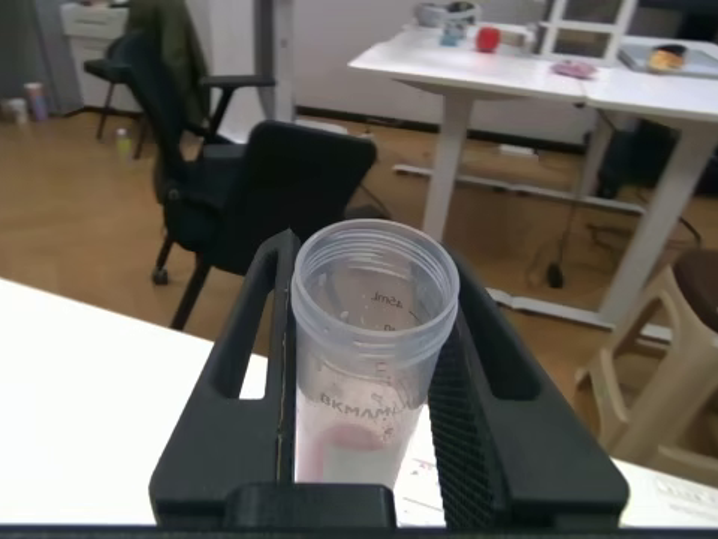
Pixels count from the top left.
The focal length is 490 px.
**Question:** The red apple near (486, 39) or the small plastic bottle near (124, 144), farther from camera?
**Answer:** The small plastic bottle

